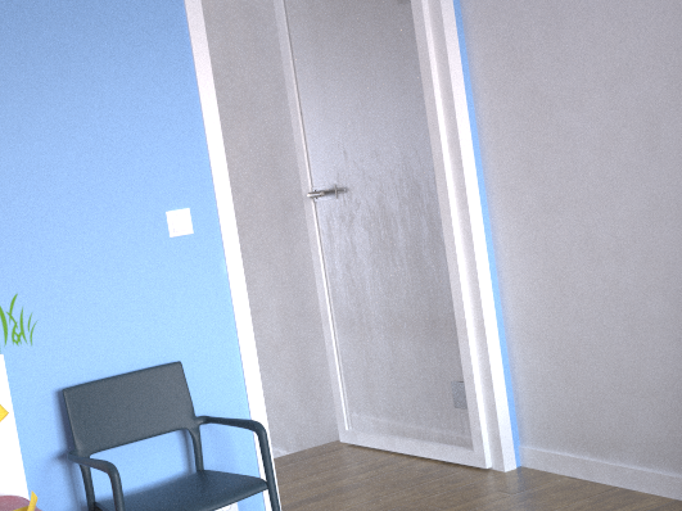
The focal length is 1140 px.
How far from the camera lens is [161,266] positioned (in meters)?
3.47

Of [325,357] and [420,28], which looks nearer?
[420,28]

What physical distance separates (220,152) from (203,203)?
0.17m

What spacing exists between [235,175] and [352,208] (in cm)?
131

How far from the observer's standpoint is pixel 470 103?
13.5 feet

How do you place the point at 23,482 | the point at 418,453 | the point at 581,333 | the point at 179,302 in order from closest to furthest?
1. the point at 23,482
2. the point at 179,302
3. the point at 581,333
4. the point at 418,453

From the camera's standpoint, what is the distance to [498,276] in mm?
4148

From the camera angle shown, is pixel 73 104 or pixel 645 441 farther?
pixel 645 441

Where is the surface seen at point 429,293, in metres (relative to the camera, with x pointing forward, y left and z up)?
(4.32, -0.33, -0.14)

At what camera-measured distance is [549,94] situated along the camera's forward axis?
378 cm

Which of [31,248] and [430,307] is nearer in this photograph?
[31,248]

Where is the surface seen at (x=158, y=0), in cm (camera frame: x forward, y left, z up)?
(348, 56, 78)

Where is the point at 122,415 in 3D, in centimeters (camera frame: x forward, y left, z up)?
(332, 64, -47)

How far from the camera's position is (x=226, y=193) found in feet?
11.7

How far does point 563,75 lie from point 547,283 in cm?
71

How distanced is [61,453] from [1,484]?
0.22 metres

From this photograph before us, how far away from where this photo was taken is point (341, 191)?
4.66 meters

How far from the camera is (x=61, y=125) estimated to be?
3313 mm

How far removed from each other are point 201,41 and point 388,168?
1102 millimetres

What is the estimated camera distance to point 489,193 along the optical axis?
4.12m

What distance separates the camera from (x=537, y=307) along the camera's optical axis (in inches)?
157

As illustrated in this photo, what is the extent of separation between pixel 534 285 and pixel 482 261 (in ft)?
0.73

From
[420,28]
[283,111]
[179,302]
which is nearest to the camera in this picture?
[179,302]
